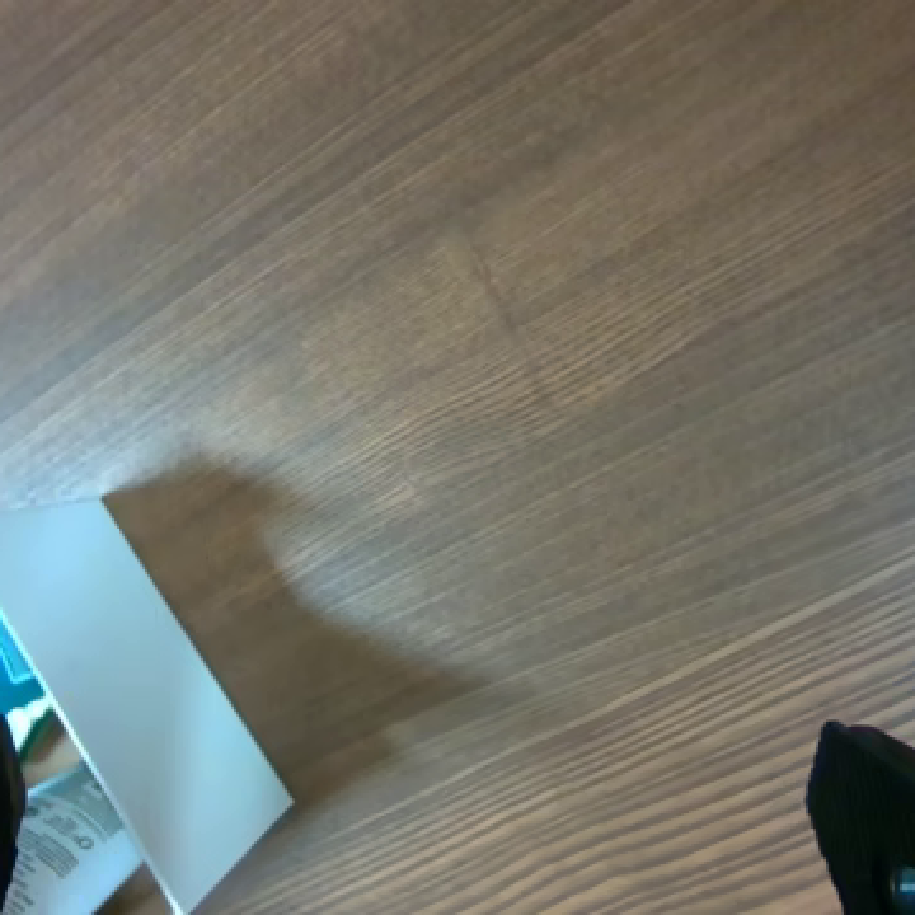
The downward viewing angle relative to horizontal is 77°.
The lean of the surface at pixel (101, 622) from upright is 3°.
